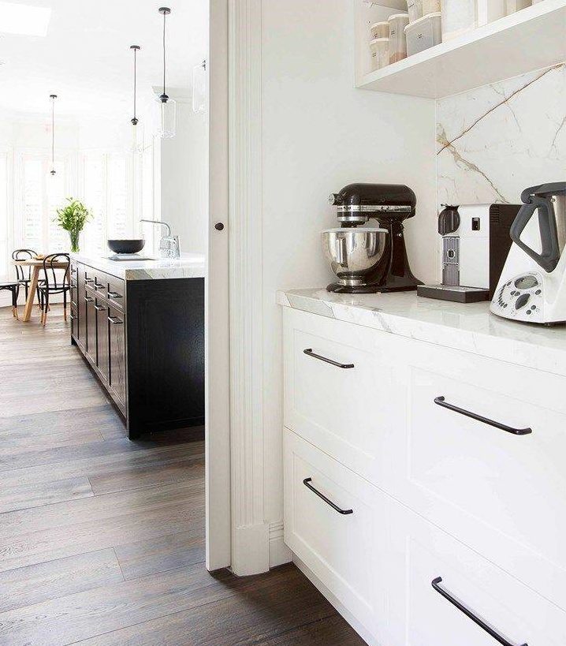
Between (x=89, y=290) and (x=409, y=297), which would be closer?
(x=409, y=297)

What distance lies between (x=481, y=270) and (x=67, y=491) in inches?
76.5

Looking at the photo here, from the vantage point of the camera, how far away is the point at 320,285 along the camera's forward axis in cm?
193

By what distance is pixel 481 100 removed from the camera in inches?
74.4

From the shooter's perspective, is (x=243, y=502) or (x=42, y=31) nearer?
(x=243, y=502)

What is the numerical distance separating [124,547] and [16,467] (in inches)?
40.3

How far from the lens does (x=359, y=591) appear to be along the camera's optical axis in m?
1.52

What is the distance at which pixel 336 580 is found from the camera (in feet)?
5.31

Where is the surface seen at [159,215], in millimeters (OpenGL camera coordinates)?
(-1472, 1279, -6980)

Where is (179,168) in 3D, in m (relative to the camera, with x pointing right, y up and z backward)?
(-1.22, 1.82, -6.89)

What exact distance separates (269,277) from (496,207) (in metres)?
0.69

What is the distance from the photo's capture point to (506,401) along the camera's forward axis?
1.03 metres

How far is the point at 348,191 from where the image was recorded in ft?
5.89

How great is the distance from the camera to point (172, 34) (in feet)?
16.2

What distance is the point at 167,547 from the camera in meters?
2.05

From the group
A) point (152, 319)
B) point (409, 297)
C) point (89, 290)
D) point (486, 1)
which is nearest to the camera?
point (486, 1)

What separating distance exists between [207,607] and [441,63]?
66.6 inches

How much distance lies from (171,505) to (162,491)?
16 cm

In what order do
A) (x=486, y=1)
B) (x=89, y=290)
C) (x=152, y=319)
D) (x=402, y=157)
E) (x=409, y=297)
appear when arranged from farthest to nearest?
(x=89, y=290) → (x=152, y=319) → (x=402, y=157) → (x=409, y=297) → (x=486, y=1)

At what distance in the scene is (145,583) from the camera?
5.99 feet

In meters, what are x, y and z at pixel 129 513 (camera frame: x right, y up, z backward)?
(-0.61, -0.75, -2.31)

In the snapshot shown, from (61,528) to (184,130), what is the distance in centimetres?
558

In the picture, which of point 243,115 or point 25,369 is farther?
point 25,369
